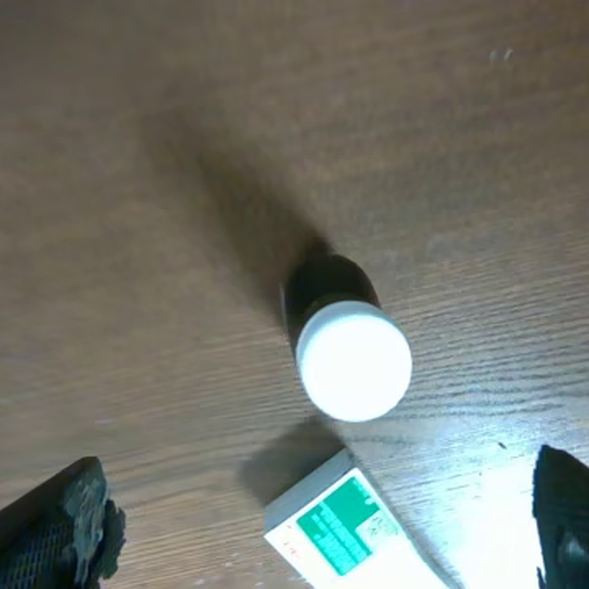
How wide is the white cap at pixel [354, 349], so I know how far to open the claw in inches? 1.3
